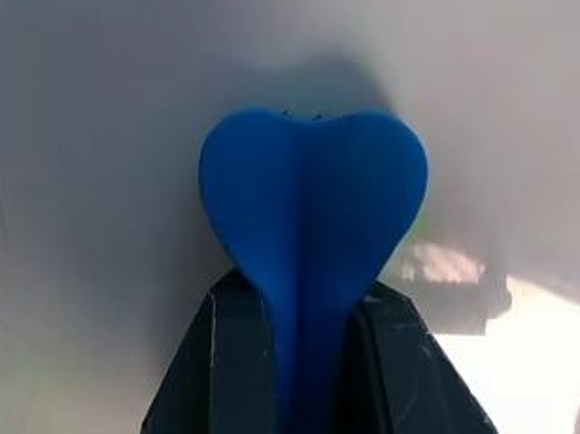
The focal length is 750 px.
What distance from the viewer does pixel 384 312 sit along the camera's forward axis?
104 millimetres

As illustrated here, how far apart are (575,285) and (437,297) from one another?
2.4cm

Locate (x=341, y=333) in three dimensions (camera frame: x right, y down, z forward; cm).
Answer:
(0.7, 1.7, 10.7)

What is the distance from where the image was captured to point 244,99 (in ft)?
0.398

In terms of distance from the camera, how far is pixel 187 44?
118 mm

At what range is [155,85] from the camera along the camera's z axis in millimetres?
120

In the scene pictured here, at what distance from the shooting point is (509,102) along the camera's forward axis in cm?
12.2

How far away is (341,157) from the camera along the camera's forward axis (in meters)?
0.107

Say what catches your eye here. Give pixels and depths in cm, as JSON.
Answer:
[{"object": "blue eraser", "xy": [312, 197], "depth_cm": 10.7}]

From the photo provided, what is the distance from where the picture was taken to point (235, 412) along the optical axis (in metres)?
0.083

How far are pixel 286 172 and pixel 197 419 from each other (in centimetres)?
3.9

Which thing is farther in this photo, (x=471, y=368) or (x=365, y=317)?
(x=471, y=368)

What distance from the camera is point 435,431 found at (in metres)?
0.084

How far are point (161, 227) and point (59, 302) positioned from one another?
0.077 ft

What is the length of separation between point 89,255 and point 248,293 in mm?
38

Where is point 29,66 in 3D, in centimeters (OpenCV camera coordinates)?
(-4.2, -2.4, 11.7)
